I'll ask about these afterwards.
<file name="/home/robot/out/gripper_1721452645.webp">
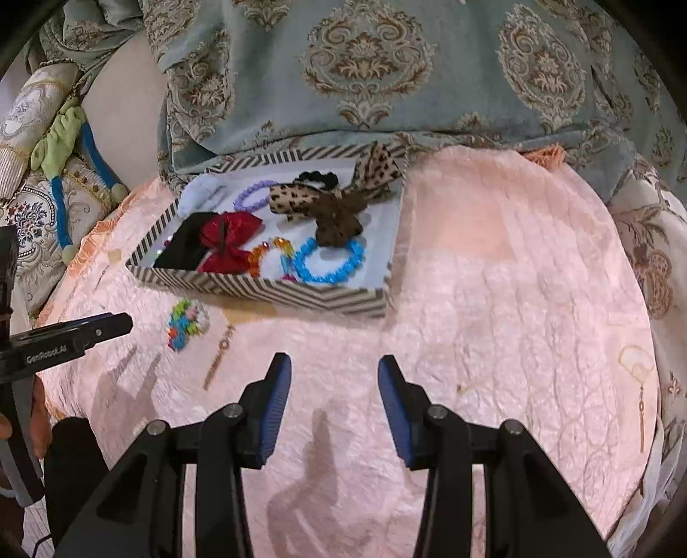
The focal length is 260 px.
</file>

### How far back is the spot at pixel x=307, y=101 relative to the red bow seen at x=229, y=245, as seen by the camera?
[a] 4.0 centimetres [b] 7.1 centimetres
[b] 7.1 centimetres

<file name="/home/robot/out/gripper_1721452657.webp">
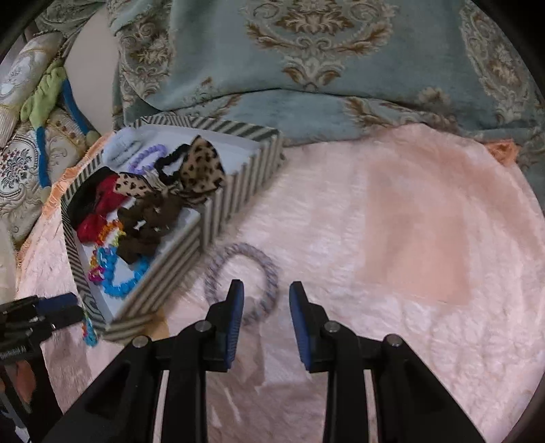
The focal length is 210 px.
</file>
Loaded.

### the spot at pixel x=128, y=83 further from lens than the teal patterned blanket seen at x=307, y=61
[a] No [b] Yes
[b] Yes

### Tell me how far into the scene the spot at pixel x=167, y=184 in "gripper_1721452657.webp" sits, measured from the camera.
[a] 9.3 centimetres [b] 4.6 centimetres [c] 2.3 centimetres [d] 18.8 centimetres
[d] 18.8 centimetres

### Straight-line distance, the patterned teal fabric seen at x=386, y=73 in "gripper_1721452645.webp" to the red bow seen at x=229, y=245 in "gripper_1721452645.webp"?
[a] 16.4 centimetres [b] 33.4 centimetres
[b] 33.4 centimetres

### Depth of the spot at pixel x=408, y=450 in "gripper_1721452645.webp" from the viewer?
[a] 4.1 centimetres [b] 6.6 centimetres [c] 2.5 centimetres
[b] 6.6 centimetres

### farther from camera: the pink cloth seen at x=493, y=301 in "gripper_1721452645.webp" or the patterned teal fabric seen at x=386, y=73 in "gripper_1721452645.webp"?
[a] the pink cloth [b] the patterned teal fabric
[b] the patterned teal fabric

